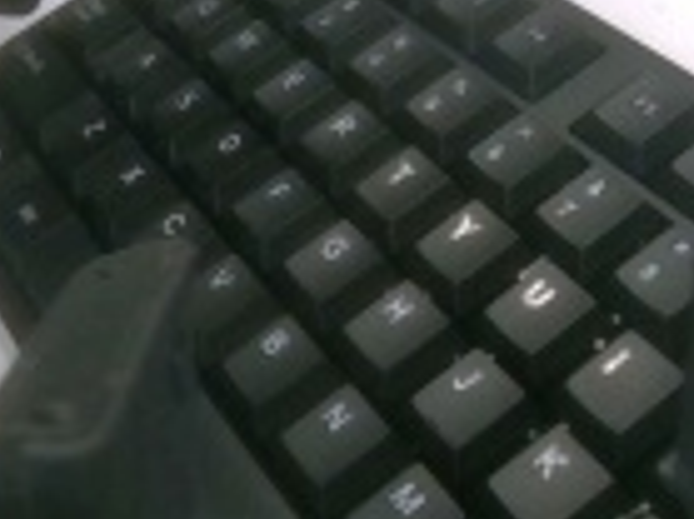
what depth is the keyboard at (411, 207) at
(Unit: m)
0.193
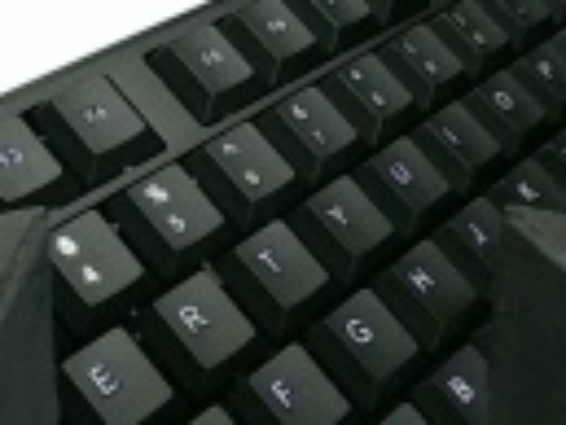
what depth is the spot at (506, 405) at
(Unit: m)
0.103
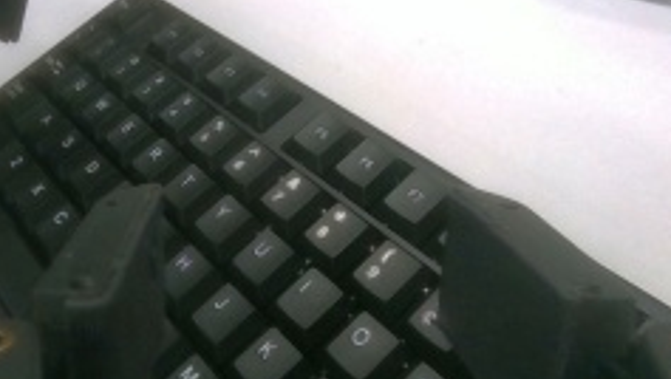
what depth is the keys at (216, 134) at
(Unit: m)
0.200
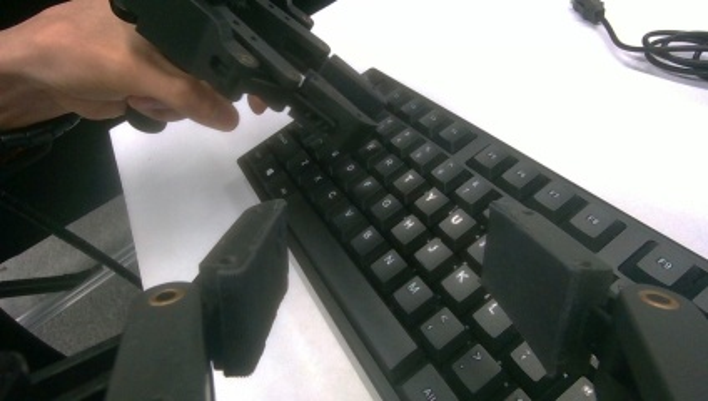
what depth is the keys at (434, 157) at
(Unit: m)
0.202
